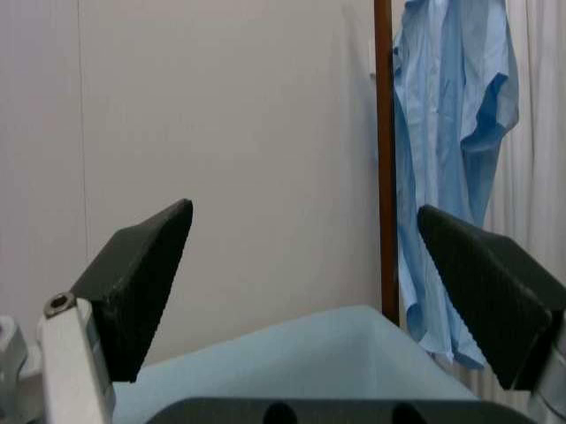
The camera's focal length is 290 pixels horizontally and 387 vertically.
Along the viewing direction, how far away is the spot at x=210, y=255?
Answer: 0.617 meters
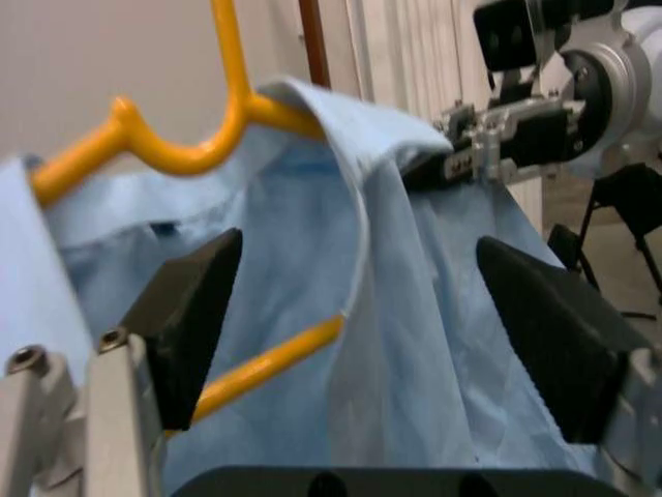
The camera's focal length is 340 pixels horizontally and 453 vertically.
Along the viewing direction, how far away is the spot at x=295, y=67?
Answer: 0.940 meters
